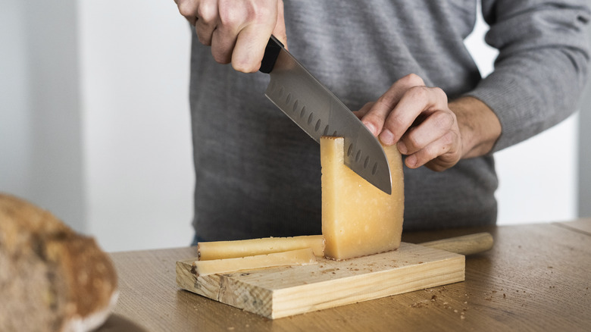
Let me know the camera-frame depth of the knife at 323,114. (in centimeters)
I'd estimate 92.1 cm.
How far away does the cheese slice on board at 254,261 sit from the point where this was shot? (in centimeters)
Somewhere near 85.8 cm.
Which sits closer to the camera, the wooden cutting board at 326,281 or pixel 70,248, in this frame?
Pixel 70,248, I think.
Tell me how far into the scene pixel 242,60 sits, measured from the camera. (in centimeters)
Around 89.1 cm.
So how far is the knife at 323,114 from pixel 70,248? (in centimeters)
Straight line: 36.2 cm.
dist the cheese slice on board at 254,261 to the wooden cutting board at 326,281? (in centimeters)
Straight line: 8.1 cm.
